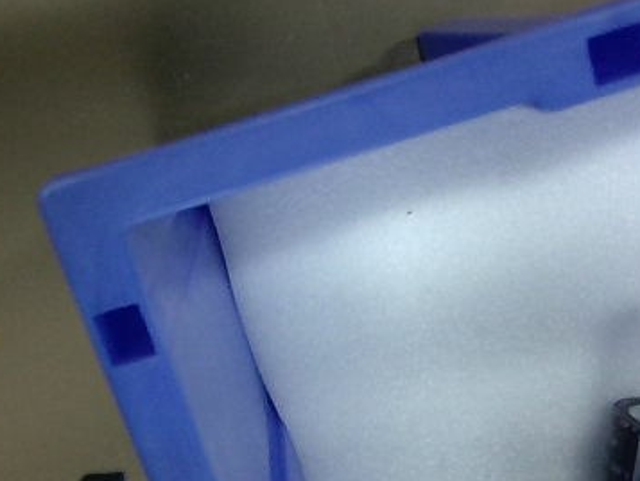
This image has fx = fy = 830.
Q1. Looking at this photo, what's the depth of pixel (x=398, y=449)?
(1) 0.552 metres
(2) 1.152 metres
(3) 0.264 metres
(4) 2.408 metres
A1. 3

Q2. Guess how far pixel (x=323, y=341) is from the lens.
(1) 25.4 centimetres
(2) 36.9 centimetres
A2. 1

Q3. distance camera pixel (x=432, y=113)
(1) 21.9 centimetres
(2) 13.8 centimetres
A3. 2

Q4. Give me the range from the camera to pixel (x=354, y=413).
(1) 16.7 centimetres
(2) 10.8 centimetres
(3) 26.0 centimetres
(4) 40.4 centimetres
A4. 3

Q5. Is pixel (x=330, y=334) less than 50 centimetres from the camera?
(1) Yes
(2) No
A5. 1

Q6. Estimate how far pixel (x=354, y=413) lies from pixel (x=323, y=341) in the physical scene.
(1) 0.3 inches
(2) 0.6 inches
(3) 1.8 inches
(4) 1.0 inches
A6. 4

